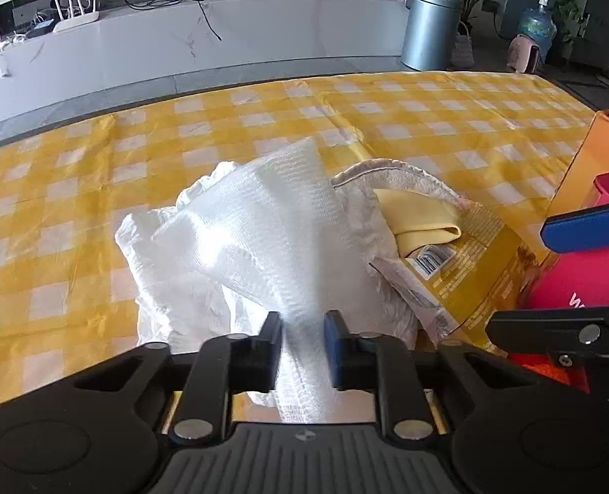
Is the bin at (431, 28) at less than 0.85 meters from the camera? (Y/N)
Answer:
N.
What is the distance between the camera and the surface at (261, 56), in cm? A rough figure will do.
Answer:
Around 147 centimeters.
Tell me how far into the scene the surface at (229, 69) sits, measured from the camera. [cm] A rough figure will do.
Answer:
Roughly 143 centimeters.
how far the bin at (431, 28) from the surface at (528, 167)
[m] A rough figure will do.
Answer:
The distance is about 1.46 meters.
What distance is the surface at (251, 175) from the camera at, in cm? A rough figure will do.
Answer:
It's roughly 17 centimeters from the lens.
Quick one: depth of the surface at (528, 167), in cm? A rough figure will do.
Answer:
I'd estimate 34 centimeters.
